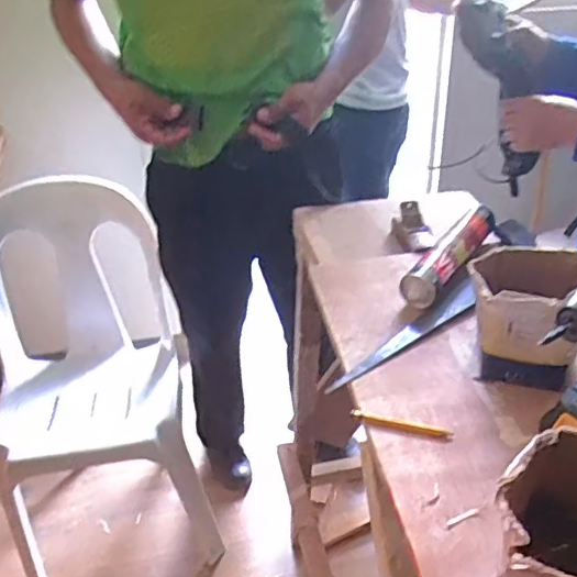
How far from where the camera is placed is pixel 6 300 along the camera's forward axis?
1.48 meters

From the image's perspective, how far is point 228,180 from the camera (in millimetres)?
1154

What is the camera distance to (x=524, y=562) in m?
0.35

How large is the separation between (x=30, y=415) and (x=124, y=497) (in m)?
0.48

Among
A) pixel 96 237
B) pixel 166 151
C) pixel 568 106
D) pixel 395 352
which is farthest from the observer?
pixel 96 237

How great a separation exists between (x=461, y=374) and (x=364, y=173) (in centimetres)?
107.8

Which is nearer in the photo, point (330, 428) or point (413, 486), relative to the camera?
point (413, 486)

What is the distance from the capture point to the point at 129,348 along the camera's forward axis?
5.147 feet

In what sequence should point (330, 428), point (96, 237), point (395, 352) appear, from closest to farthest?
point (395, 352)
point (330, 428)
point (96, 237)

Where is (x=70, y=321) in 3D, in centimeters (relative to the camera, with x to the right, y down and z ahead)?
(-51.1, 8.9, 156.3)

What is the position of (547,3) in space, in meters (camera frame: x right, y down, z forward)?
(0.734, -0.787, 1.799)

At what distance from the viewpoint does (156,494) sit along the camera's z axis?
1680mm

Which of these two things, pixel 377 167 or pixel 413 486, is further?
pixel 377 167

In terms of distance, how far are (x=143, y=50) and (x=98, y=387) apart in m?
0.78

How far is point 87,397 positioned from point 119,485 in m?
0.41

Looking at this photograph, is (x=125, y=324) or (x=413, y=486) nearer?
(x=413, y=486)

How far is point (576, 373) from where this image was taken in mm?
622

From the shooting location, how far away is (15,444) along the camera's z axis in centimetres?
131.6

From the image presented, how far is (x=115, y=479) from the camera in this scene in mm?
1784

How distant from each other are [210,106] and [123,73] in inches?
6.51

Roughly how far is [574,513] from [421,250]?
0.50 metres

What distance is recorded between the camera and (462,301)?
0.76 m

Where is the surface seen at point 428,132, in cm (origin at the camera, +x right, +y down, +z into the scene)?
(46.5, -50.1, 209.1)
